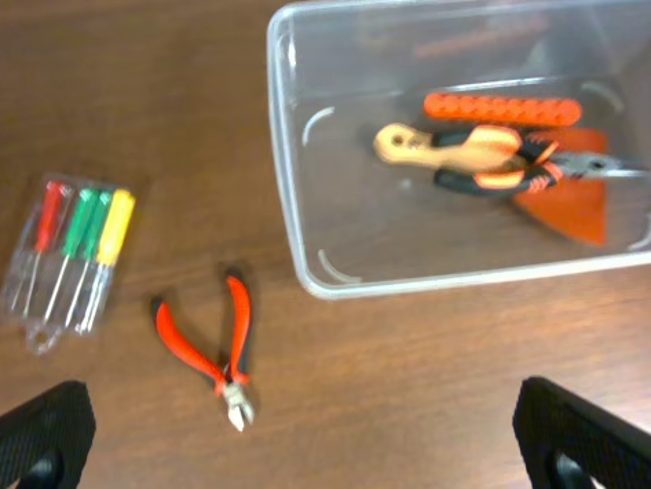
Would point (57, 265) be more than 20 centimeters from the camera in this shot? Yes.
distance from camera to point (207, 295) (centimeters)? About 32.9 centimeters.
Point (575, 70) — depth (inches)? About 15.3 inches.
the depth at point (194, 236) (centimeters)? About 34.0 centimeters.
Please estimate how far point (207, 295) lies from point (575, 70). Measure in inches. About 14.2 inches.
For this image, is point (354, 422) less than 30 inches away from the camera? Yes.
